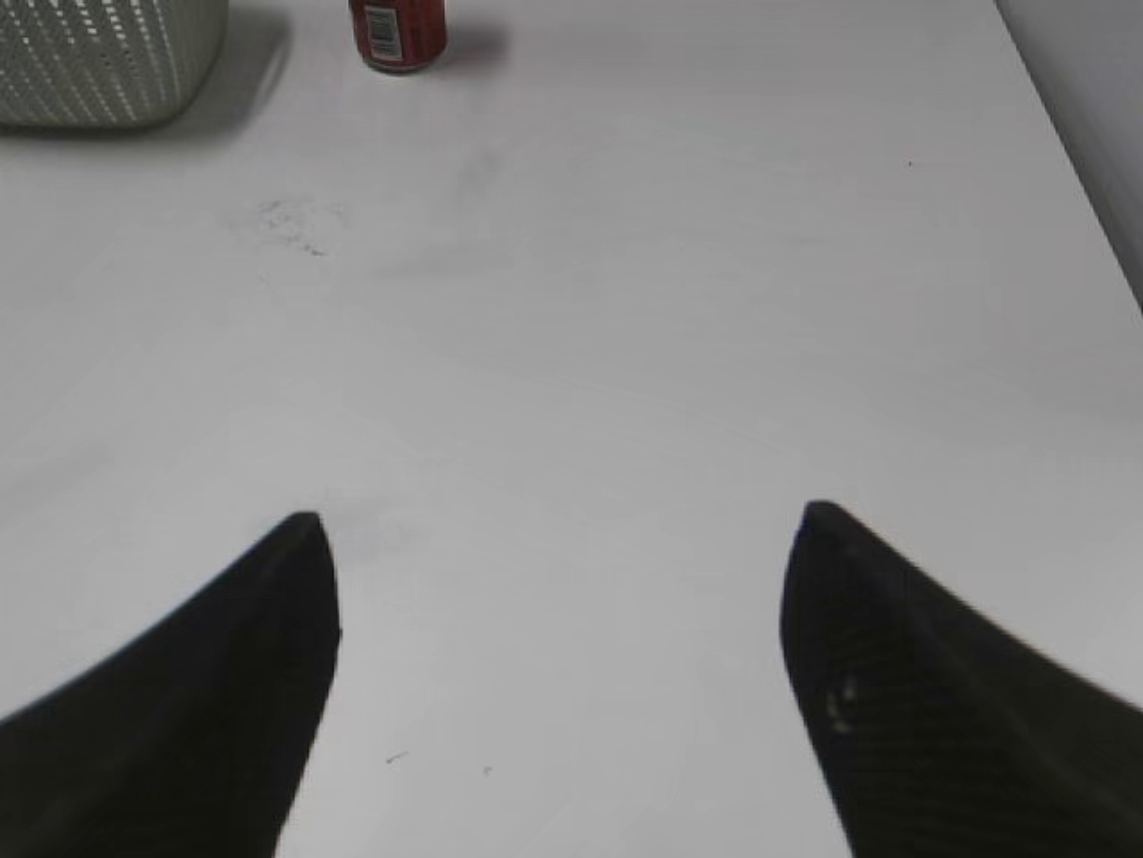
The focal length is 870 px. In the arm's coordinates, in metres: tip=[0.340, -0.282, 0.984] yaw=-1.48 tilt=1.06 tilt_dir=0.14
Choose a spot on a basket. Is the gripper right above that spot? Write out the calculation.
Basket: at (84, 63)
Spot straight below the gripper: (612, 840)
Gap right in the image ≈ -0.245 m
Gap up in the image ≈ 0.345 m
Image right, in the arm's axes = (cos(yaw), sin(yaw)) = (cos(-1.48), sin(-1.48)) = (0.091, -0.996)
Image up, in the arm's axes = (-sin(yaw), cos(yaw)) = (0.996, 0.091)
Move = gap right * image right + gap up * image up = -0.245 * (0.091, -0.996) + 0.345 * (0.996, 0.091) = (0.321, 0.275) m
New position = tip + move = (0.340, -0.282) + (0.321, 0.275) = (0.661, -0.007) m
Distance to move = sqrt(0.321^2 + 0.275^2) = 0.423 m
Lined up (within 0.02 m)? 0.423 >= 0.02, so no
